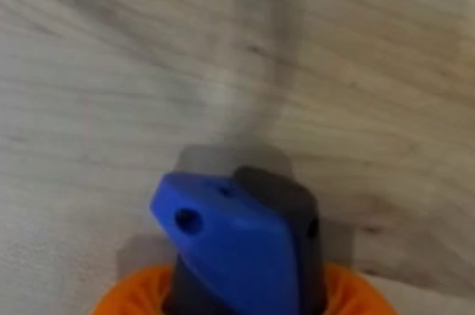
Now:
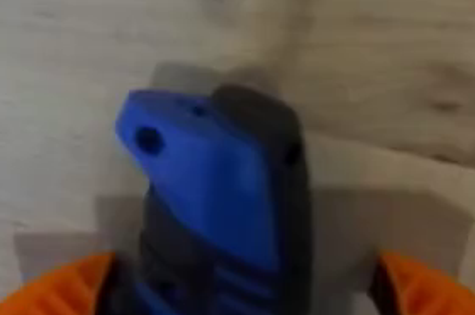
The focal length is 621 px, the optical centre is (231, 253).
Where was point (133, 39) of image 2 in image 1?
[95, 162]
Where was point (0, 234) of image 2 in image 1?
out of view
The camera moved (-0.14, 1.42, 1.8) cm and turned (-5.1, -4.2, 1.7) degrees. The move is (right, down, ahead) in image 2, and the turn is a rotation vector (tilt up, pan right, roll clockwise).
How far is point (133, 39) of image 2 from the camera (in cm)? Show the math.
Match in image 1: (95, 162)
Lens distortion: small
Corrected for the turn = (95, 162) rotated by (5.1, 4.2, -1.7) degrees = (137, 110)
Parallax in y = 110 - 39 = 71 px
Pixels from centre = 110 - 253 = -143 px
Depth = (focal length × move down - pixels from centre × move ahead) / parallax = (621 × 1.42 - (-143) × 1.8) / 71 = (881.82 - (-257.4)) / 71 = 1139.22 / 71 = 16.0 cm
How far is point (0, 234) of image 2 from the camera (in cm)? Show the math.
Match in image 1: out of view, so can't triangulate
Depth ≈ 19.2 cm
